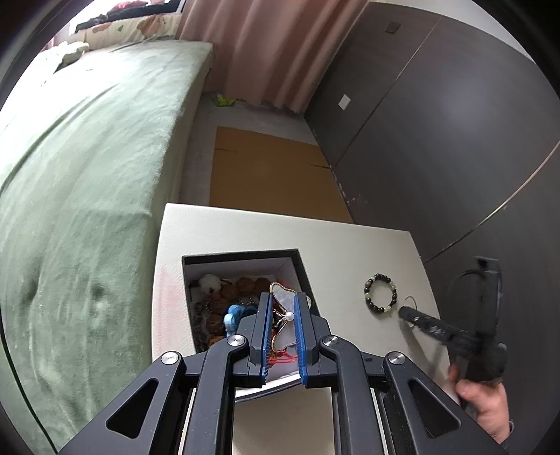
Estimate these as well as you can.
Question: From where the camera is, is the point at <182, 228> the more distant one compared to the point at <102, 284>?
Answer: Yep.

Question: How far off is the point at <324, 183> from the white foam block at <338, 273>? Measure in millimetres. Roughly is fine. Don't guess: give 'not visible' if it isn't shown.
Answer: not visible

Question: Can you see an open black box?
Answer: Yep.

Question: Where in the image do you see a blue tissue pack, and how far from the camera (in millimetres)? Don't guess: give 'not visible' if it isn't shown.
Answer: not visible

